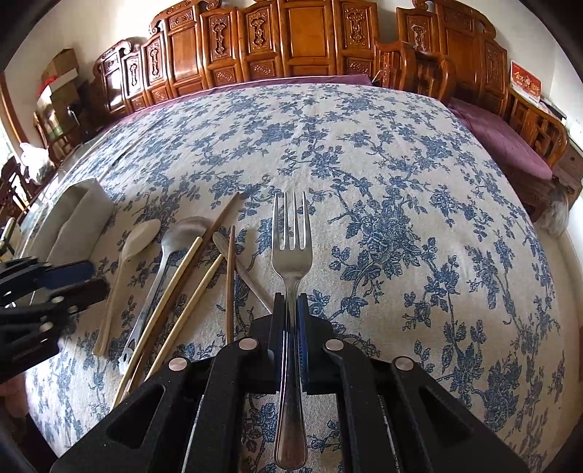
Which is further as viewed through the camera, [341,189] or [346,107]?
[346,107]

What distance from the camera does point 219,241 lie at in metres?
0.184

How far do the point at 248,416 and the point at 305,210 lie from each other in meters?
0.150

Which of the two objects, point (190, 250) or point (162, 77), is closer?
point (190, 250)

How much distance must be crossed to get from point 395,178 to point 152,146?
1.350 ft

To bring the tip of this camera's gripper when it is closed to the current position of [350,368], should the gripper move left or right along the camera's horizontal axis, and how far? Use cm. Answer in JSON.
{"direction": "right", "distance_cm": 1.9}

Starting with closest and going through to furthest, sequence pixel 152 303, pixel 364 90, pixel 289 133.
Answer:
pixel 152 303
pixel 289 133
pixel 364 90

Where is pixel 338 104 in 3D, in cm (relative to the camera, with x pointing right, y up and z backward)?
(8.6, 25.4, -34.0)

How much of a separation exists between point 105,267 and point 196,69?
4.253ft

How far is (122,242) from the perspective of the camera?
20.0 cm

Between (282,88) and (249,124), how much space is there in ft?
0.683

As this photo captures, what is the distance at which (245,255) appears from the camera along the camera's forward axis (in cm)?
17.5

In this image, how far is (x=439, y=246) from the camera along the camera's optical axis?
0.160m

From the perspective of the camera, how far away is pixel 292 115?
32.0 centimetres

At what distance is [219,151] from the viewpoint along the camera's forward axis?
0.904ft

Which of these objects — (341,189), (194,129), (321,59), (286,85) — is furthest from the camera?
(321,59)

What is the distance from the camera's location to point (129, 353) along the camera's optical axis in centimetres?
12.9

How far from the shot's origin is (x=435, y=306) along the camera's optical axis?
13.3 centimetres

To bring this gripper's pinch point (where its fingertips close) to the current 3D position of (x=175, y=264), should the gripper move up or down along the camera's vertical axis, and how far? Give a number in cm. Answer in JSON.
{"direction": "up", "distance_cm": 2.0}

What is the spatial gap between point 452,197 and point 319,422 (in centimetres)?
23.8

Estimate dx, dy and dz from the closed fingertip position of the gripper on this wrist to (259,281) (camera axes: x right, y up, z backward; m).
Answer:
(-0.023, 0.010, -0.031)

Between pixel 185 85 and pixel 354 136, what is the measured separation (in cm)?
128.6

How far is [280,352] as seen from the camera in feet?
0.251

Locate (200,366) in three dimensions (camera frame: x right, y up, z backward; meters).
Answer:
(-0.034, -0.045, -0.071)

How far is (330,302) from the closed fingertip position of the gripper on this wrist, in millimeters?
31

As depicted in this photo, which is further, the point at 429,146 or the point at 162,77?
the point at 162,77

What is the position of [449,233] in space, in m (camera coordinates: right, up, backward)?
(0.144, 0.011, -0.166)
